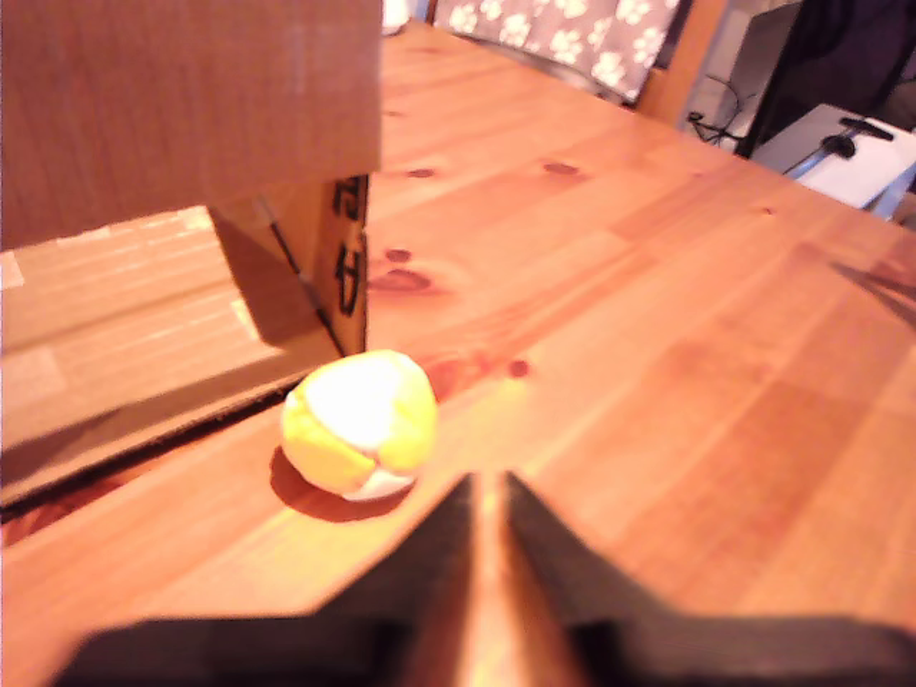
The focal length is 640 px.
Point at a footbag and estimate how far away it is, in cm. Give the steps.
Location: (359, 424)
Edges: (284, 456), (435, 401)
Size in pixels = √((435 - 284)² + (456 - 401)²) = 161 px
Physical size ≈ 5.8 cm
Depth = focal length × physical size / size in pixels = 640 × 5.8 / 161 = 23.1 cm
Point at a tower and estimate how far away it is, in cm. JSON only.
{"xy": [188, 100], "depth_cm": 18.0}
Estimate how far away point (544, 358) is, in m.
0.321
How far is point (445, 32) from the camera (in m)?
0.713
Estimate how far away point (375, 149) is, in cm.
22.7
